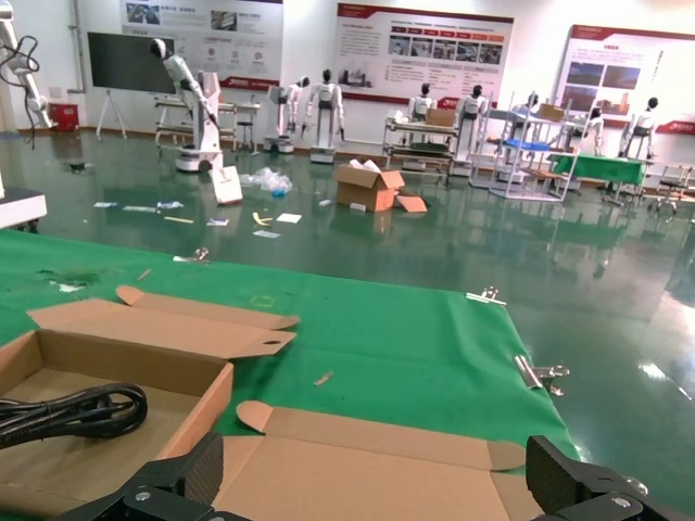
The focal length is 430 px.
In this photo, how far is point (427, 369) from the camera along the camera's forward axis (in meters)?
0.59

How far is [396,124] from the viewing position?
6518 millimetres

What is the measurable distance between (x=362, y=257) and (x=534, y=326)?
4.287 ft

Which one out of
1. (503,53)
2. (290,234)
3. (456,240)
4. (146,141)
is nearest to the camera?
(290,234)

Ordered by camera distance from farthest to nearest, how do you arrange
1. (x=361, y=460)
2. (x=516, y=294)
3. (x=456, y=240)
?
(x=456, y=240)
(x=516, y=294)
(x=361, y=460)

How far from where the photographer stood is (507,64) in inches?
249.84

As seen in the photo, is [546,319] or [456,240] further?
[456,240]

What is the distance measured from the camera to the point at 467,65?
21.235ft

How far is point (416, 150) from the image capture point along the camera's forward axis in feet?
21.59

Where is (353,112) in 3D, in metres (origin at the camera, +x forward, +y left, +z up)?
(6.958, -0.060, 2.476)

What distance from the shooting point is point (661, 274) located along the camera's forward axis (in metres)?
3.52

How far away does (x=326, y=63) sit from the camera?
674.1cm

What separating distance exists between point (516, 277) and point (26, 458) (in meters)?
3.16

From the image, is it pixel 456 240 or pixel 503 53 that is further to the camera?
pixel 503 53

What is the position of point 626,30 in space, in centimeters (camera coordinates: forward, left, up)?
(588.0, -386.1, 325.4)

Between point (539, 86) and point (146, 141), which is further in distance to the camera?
point (146, 141)

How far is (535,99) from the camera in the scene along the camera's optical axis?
5.91 metres

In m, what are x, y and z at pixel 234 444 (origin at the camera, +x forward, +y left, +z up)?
(0.418, 0.114, -0.179)

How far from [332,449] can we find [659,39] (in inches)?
301.69

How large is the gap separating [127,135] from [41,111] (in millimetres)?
5072

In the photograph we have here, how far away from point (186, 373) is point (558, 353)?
7.116 ft

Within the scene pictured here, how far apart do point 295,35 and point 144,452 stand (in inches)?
287.62

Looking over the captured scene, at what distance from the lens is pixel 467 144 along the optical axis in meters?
6.60
